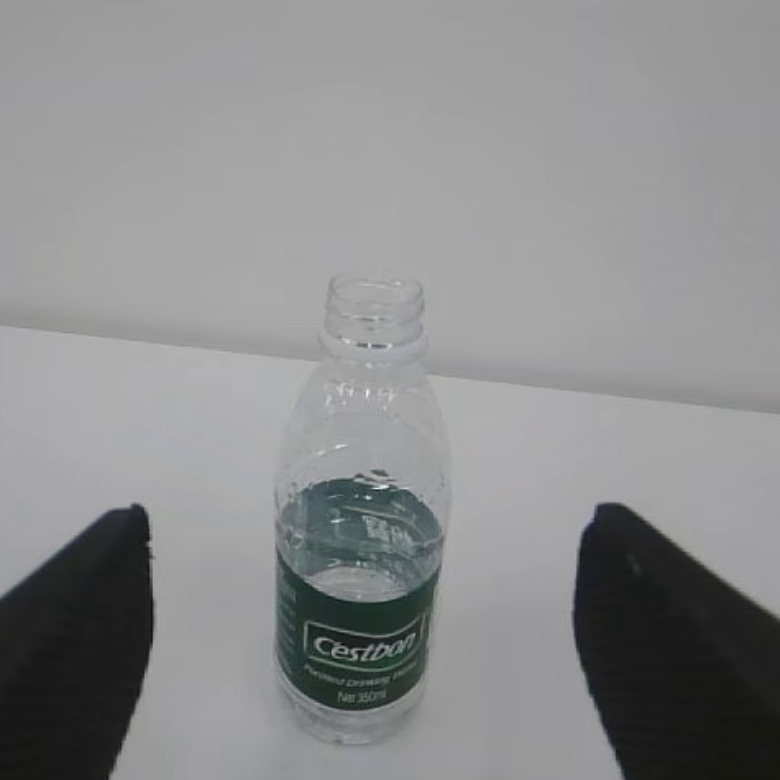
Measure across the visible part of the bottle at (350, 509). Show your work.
Physical size ≈ 5.6 cm
Edges: (276, 509), (449, 509)
Size in the image = 449 - 276 = 173 px
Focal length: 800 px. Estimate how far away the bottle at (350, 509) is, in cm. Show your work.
Distance from the camera = focal length * physical size / size in the image = 800 * 5.6 / 173 = 25.9 cm
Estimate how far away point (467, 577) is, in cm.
37.4
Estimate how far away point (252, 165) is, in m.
0.494
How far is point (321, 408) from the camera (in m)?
0.245
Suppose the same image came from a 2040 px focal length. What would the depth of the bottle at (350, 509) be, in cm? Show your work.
Distance from the camera = focal length * physical size / size in the image = 2040 * 5.6 / 173 = 66.0 cm
